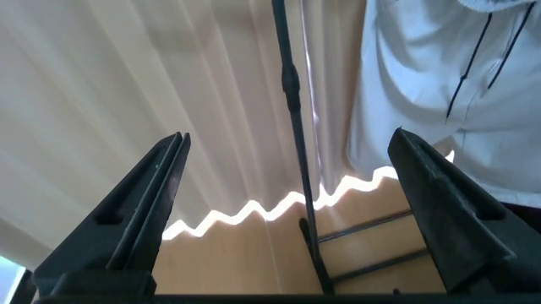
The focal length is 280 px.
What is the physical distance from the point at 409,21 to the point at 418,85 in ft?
0.404

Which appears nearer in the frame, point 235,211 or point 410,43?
point 410,43

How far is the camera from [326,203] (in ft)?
3.964

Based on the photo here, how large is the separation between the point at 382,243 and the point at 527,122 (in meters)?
0.720

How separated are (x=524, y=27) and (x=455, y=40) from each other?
0.084 meters

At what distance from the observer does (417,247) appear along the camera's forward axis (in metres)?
1.015

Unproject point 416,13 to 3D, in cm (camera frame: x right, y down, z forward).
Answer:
(25.2, -23.1, 45.6)

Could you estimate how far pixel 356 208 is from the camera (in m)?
1.167

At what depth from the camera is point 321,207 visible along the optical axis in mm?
1204

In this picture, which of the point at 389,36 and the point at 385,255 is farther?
the point at 385,255

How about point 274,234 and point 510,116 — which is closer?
point 510,116

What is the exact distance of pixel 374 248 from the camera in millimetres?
1045

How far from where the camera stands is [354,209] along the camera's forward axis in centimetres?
116.5

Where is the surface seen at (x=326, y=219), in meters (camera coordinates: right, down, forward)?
(0.253, 0.293, 1.163)

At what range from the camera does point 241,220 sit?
4.056 feet

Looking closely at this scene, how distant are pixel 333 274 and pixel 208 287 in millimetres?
493

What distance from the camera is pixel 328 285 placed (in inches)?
38.24

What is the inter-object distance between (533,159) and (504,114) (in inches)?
5.17

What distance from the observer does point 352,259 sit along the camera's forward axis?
1.036 meters

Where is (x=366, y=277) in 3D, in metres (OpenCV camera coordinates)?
(0.361, 0.463, 0.984)

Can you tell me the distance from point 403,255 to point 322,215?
33.8cm
